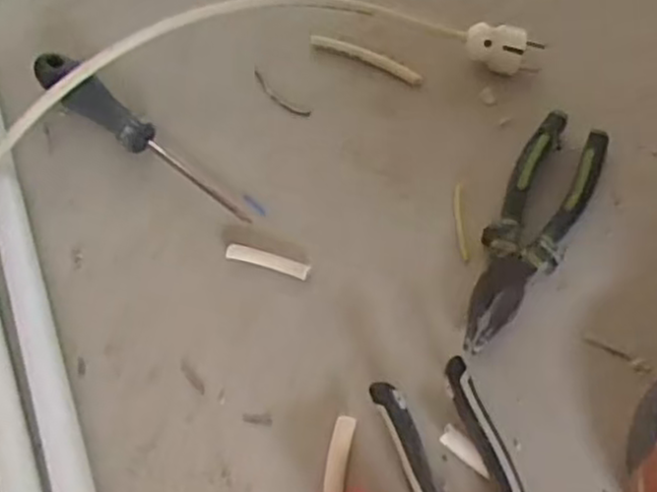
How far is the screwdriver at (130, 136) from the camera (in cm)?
50.1
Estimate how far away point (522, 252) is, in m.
0.465
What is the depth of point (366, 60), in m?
0.562
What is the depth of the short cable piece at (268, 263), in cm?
47.7
